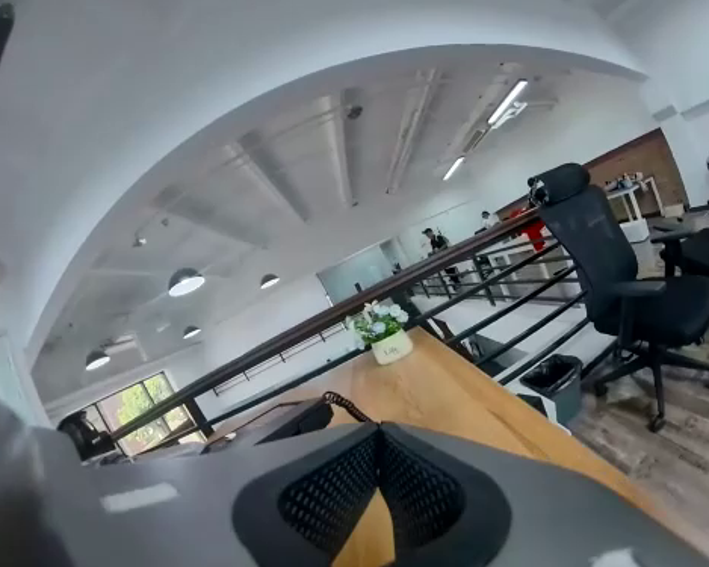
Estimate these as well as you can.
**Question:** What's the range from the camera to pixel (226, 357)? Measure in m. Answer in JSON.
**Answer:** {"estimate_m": 6.263}

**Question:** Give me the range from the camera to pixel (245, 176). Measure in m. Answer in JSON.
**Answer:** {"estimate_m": 3.569}

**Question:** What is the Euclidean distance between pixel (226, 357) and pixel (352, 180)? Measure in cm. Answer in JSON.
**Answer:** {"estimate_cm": 608.5}

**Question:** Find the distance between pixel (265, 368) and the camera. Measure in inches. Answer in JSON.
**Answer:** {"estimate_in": 254.6}

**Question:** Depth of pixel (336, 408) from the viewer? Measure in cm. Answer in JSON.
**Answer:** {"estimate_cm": 52.5}

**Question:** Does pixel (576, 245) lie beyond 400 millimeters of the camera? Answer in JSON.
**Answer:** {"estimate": true}

